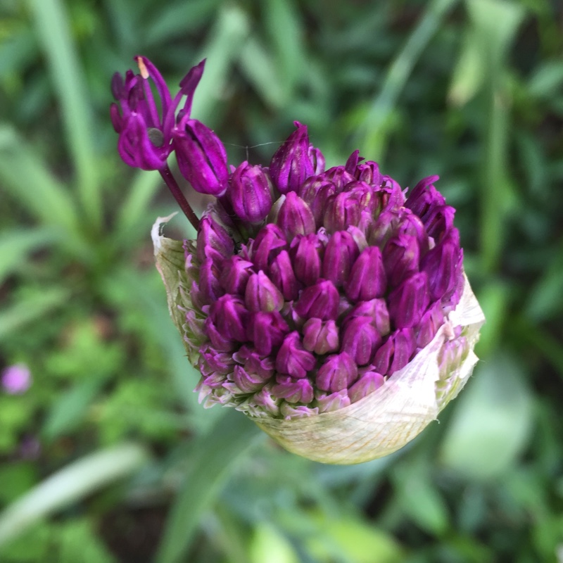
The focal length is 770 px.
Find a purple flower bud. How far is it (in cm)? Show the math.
Position in the image: (145, 115)
Edges: (141, 167), (148, 59)
Size in pixels = √((148 − 141)² + (167 − 59)²) = 108 px
Physical size ≈ 1.3 cm
Depth = focal length × physical size ÷ size in pixels = 770 × 1.3 ÷ 108 = 9.3 cm
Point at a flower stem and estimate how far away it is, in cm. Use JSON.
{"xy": [179, 196], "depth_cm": 9.7}
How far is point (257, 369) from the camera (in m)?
0.090
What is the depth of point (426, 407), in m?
0.093
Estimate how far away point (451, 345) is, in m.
0.094
